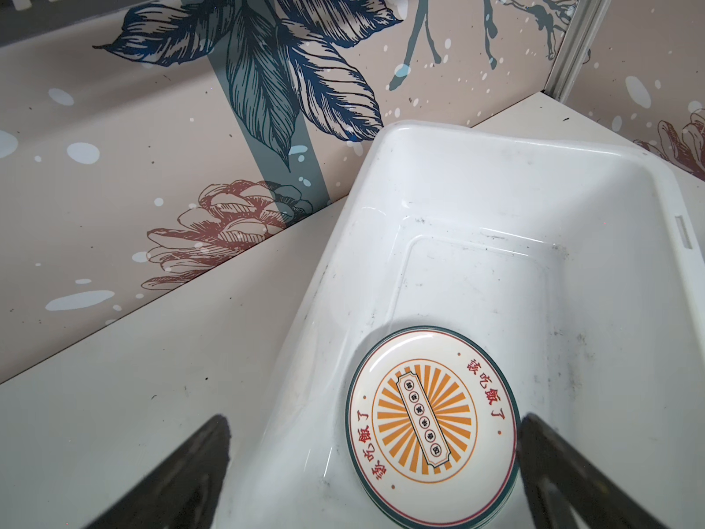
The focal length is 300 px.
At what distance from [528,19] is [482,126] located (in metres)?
0.172

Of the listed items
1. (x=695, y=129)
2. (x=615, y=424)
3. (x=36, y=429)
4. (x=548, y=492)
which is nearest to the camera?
(x=548, y=492)

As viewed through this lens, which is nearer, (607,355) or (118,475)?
(607,355)

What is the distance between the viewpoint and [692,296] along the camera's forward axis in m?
0.218

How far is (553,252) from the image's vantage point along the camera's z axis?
0.409m

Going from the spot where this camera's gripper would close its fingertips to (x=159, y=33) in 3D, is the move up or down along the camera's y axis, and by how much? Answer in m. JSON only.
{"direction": "up", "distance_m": 0.254}

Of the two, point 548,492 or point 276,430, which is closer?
point 548,492

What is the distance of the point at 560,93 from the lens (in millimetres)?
629

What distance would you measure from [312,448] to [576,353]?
1.044 feet

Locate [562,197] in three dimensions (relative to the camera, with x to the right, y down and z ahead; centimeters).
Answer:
(26.6, -7.9, 35.7)

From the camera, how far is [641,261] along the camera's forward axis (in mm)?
275

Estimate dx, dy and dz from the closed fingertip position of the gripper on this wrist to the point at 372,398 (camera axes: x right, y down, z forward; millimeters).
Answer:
(18, 91, 241)

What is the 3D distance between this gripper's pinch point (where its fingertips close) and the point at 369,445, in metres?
0.252

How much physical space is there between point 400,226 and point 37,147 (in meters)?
0.409

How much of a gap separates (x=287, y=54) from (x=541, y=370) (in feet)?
1.512

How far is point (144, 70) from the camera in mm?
301

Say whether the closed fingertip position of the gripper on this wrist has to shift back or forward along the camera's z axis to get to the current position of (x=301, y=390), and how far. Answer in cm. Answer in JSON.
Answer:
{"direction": "forward", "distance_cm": 15.7}

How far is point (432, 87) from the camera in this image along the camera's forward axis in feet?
1.608

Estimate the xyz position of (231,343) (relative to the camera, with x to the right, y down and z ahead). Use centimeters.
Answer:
(-15.9, 9.7, 40.9)

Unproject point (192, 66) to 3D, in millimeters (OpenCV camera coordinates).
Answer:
(-166, -194, 318)

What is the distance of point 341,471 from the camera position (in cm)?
32.1

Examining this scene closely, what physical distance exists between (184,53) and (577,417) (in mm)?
547

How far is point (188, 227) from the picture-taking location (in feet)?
1.413

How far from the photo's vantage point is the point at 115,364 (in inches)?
16.35

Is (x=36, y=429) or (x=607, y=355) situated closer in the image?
(x=607, y=355)

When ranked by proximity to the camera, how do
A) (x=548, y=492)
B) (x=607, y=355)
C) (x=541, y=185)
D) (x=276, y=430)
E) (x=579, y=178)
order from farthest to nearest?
(x=541, y=185), (x=579, y=178), (x=607, y=355), (x=276, y=430), (x=548, y=492)

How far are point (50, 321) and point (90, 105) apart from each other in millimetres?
281
